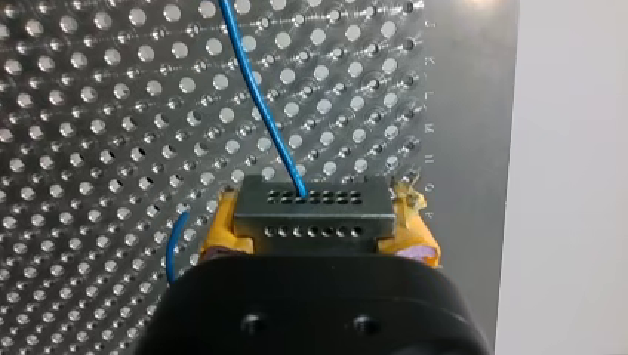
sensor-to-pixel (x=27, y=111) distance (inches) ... 10.8
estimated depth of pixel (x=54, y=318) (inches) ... 13.3
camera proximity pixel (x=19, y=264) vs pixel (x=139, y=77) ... pixel (x=139, y=77)
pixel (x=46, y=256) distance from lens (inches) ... 12.4
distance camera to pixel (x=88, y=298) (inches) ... 12.9
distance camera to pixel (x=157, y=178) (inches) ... 11.4
